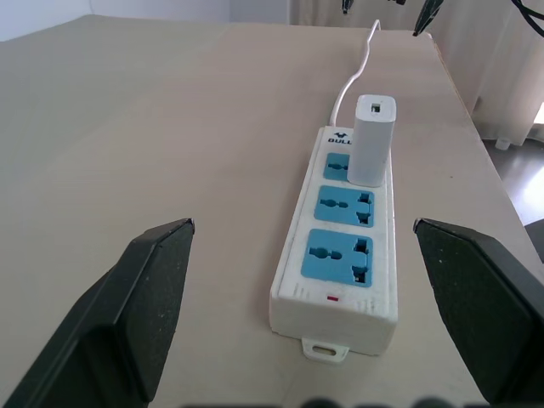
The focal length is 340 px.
How far away does the white charger at (x=373, y=140) sit from the point where this was shot (centimeters)? No need to be exact. -> about 20 cm
Estimate the distance that separates the white charger at (x=373, y=140) and point (x=64, y=270). Report lengths in centimeters. No need to be exact. -> about 20 cm
Estimate depth: point (x=245, y=200). Report lengths in centimeters. No need to be exact. -> about 26 cm
How far is point (x=402, y=362) to point (x=159, y=321) (centimeters)? No need to be exact. -> about 13 cm
Tell me by how much point (x=214, y=350) is farther from the camera than point (x=159, y=321). Report lengths in centimeters. No need to be exact. -> about 9 cm
Give me the range from the camera to point (x=64, y=270). Report lengths in centimeters. No need to be exact. -> about 20 cm
